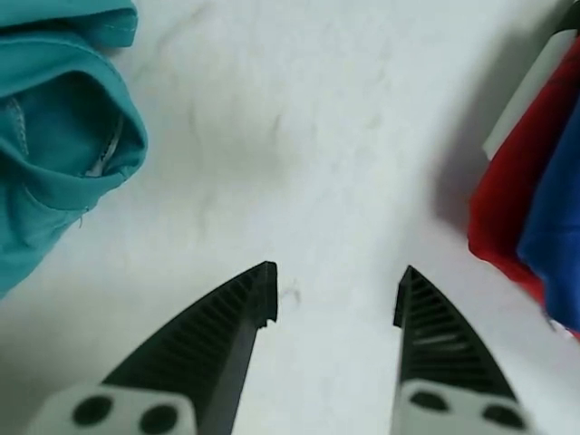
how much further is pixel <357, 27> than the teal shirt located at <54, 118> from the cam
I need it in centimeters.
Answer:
2.5 centimetres
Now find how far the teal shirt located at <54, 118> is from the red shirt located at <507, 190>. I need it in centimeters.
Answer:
18.9 centimetres
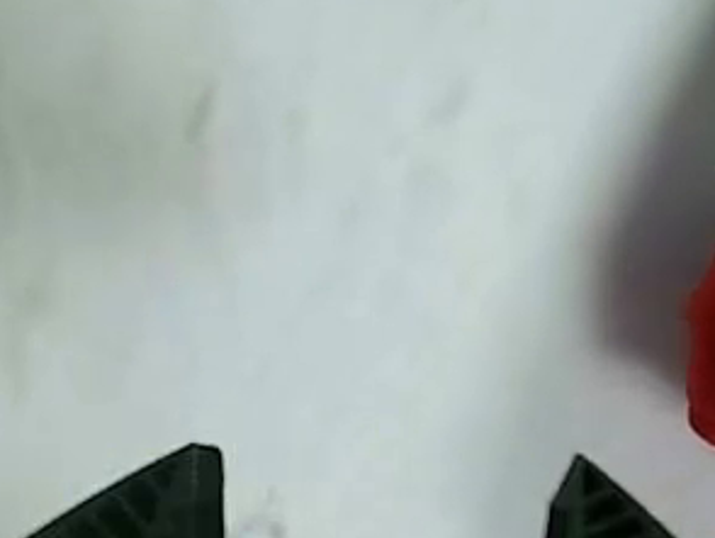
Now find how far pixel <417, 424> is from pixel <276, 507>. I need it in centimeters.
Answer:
3.0 centimetres
